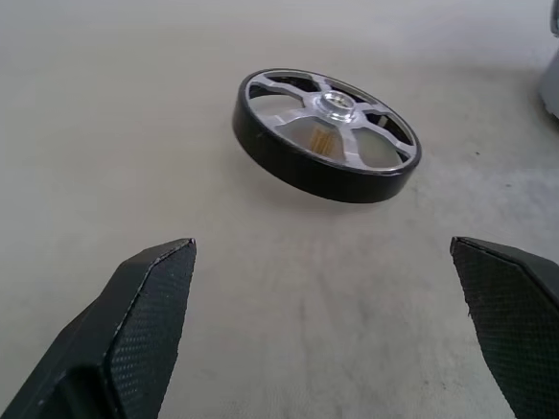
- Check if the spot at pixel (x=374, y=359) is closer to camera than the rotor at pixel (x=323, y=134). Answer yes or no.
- yes
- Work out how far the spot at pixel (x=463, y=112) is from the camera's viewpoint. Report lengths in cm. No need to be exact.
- 21 centimeters
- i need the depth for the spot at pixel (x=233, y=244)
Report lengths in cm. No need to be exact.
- 14 centimeters
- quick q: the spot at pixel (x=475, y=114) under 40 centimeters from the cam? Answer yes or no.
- yes
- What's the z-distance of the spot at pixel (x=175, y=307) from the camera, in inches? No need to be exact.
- 3 inches
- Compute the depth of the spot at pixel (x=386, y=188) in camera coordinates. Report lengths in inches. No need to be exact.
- 6 inches
